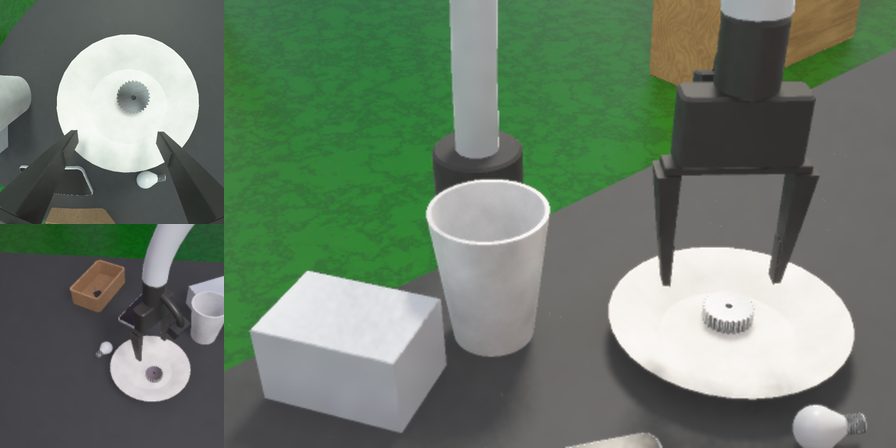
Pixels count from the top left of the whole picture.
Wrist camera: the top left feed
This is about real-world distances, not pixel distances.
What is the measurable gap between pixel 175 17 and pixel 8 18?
1.347 m

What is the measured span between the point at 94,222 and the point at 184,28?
37.5cm

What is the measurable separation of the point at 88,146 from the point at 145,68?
0.128 meters

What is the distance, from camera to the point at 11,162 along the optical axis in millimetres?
230

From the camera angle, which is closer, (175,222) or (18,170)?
(18,170)

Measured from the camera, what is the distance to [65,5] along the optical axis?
137 mm

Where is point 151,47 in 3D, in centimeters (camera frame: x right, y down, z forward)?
(4.4, -7.2, 13.3)

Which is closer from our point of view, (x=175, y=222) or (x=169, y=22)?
(x=169, y=22)

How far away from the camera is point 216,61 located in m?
0.144

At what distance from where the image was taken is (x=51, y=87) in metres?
0.174

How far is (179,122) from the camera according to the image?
0.535 feet

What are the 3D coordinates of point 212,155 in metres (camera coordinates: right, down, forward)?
(0.187, 0.081, 0.191)

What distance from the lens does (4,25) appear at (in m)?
0.735

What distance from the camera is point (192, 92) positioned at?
0.469ft

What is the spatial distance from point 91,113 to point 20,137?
15.2cm

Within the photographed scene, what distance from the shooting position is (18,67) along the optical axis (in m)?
0.167

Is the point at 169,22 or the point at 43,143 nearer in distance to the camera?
the point at 169,22

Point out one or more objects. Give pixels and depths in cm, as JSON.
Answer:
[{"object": "bulb", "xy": [149, 178], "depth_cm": 18.0}, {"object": "gear", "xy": [135, 101], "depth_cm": 15.6}, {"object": "plate", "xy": [101, 111], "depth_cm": 17.5}, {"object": "phone", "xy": [71, 181], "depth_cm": 21.5}]
